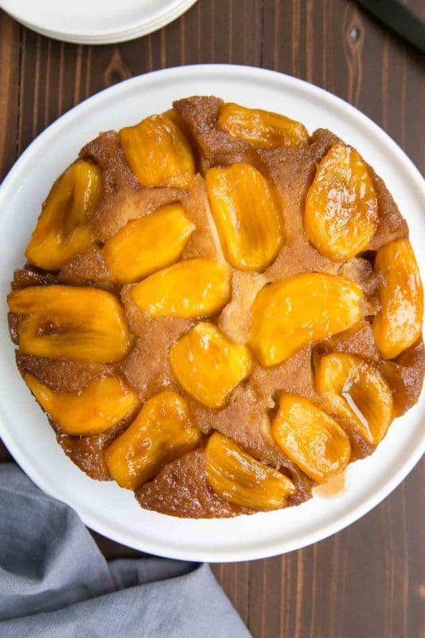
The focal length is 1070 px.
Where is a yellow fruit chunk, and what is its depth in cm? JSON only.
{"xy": [71, 324], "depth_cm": 58.5}
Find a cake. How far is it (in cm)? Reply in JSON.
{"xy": [218, 310], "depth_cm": 58.2}
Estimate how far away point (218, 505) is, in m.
0.588
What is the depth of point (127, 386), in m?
0.586
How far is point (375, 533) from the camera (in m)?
0.723
